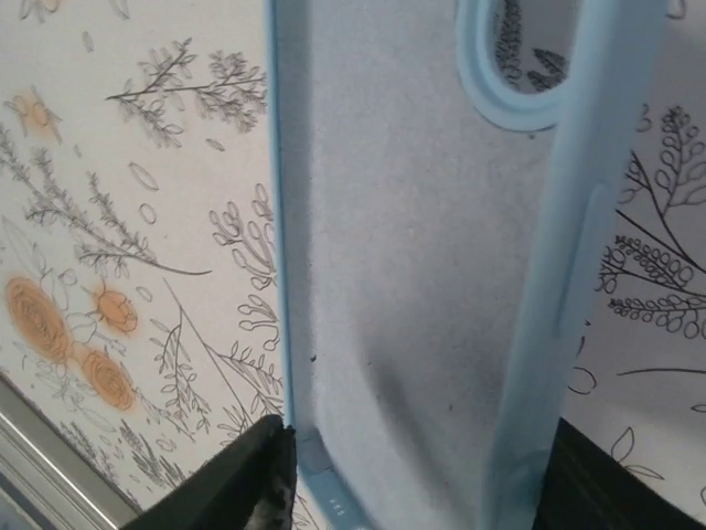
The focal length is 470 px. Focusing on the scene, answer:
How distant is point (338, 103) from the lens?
0.330 ft

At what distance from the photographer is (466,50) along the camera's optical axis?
8.3cm

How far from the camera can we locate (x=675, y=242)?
8.0 centimetres

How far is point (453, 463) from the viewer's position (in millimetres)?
110

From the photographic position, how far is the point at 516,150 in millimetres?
83

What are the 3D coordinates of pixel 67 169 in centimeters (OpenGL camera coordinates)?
(-9.0, 3.0, -16.0)

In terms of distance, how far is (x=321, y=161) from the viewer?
0.11 meters

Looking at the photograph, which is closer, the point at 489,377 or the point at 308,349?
the point at 489,377

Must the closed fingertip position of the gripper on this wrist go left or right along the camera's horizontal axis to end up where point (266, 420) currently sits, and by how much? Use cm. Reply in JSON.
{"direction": "left", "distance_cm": 2.7}

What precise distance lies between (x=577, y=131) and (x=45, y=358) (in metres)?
0.23

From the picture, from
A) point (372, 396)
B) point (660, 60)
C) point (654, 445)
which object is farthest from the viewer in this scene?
point (372, 396)

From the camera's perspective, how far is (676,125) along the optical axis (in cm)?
7.4

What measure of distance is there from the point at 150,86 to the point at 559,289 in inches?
4.47

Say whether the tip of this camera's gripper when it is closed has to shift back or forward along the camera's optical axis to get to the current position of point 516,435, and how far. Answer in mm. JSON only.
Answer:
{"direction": "back", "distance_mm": 17}

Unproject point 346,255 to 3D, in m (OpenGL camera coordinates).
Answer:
(-0.001, 0.002, -0.112)

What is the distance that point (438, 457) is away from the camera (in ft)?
0.37

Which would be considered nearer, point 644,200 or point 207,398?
point 644,200

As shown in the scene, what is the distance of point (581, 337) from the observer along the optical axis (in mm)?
94

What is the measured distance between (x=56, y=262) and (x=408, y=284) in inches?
5.69

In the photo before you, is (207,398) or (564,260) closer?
(564,260)

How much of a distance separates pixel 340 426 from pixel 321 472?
0.064 feet

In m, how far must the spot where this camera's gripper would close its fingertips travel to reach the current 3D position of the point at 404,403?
0.02

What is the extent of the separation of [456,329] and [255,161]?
64 mm

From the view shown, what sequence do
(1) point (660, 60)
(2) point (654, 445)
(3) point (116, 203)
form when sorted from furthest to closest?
1. (3) point (116, 203)
2. (2) point (654, 445)
3. (1) point (660, 60)

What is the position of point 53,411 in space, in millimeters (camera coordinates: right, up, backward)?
(-140, -69, -235)

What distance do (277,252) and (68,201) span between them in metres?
0.09

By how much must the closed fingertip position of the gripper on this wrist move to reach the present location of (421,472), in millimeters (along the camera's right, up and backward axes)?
(6, -17, -23)
